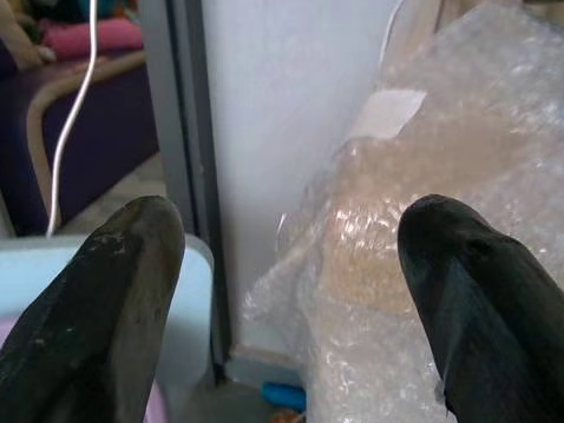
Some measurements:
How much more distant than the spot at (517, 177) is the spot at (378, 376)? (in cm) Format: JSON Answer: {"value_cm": 3.3}
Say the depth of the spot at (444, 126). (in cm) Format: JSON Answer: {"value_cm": 19.8}
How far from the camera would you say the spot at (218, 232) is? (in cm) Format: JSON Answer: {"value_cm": 87.1}
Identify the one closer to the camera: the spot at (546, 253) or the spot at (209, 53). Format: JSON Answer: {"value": "spot at (546, 253)"}
